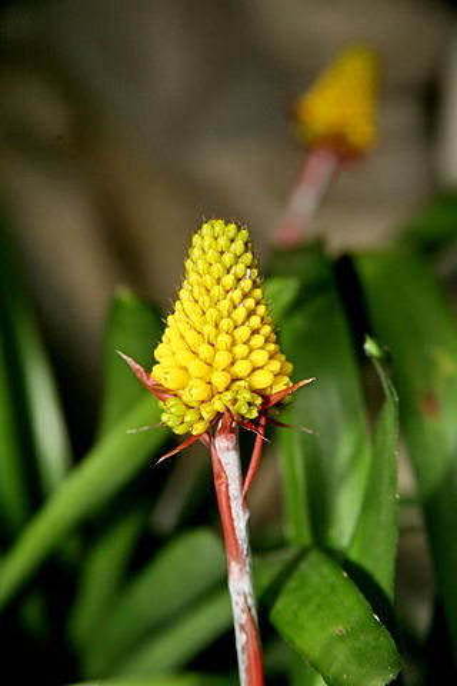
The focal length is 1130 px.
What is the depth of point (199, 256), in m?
0.370
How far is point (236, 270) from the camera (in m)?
0.369
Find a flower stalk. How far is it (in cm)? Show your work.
Position in the image: (330, 135)
Opposite edges: (284, 249), (364, 47)
Apparent size = sqrt((364 - 284)**2 + (249 - 47)**2) = 217 px
Physical size ~ 13.2 cm
Distance from the camera = focal length * physical size / apparent size = 1130 * 13.2 / 217 = 68.7 cm
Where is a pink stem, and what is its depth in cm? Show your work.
Position in the image: (306, 196)
Opposite edges: (283, 247), (327, 149)
Apparent size = sqrt((327 - 283)**2 + (247 - 149)**2) = 107 px
Physical size ~ 6.8 cm
Distance from the camera = focal length * physical size / apparent size = 1130 * 6.8 / 107 = 71.8 cm
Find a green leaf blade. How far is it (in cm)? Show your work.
Position in the image: (323, 412)
Opposite edges: (314, 246), (332, 546)
Apparent size = sqrt((332 - 314)**2 + (546 - 246)**2) = 301 px
Physical size ~ 13.3 cm
Distance from the camera = focal length * physical size / apparent size = 1130 * 13.3 / 301 = 49.9 cm
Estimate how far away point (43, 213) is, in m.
0.876
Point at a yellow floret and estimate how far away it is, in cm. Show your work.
Position in the image: (217, 335)
Opposite edges: (203, 432), (229, 223)
Apparent size = sqrt((229 - 203)**2 + (432 - 223)**2) = 211 px
Physical size ~ 6.9 cm
Distance from the camera = focal length * physical size / apparent size = 1130 * 6.9 / 211 = 37.0 cm
